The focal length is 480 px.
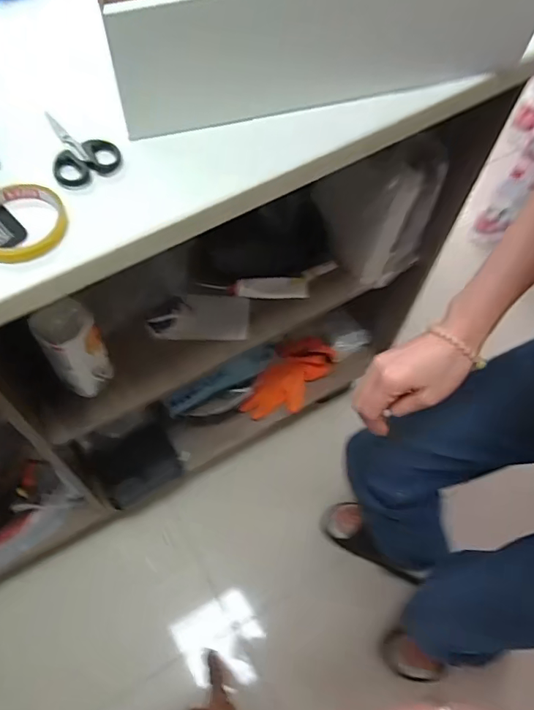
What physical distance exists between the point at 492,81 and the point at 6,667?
1.269m

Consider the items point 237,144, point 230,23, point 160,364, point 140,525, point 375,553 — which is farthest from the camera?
point 140,525

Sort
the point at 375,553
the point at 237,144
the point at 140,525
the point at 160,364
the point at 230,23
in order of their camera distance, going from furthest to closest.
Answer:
1. the point at 140,525
2. the point at 375,553
3. the point at 160,364
4. the point at 237,144
5. the point at 230,23

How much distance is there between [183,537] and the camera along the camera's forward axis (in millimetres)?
1266

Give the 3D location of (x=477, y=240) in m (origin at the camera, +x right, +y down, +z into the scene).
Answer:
(0.569, -0.298, 1.491)

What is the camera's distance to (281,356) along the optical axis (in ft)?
3.454

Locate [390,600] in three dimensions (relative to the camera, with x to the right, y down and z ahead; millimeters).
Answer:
(252, 514, 968)

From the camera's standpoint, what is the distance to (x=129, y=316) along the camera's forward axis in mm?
795

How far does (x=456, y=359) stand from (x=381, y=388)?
0.214ft

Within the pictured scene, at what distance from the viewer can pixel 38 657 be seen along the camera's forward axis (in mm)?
931

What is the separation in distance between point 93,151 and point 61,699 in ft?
3.453

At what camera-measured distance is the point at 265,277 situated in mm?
870

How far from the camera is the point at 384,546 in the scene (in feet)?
2.967

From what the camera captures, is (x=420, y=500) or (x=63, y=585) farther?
(x=63, y=585)

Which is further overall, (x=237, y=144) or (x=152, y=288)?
(x=152, y=288)

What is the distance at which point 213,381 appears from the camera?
3.189 feet

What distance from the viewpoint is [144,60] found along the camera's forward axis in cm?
45.9

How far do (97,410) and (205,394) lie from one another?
0.296 metres

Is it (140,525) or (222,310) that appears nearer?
(222,310)

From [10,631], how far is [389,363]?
1.047 meters

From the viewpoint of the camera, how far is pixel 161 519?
4.151ft

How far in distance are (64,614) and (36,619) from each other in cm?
6.3

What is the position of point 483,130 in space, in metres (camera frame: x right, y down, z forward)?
(0.273, -0.281, 0.720)
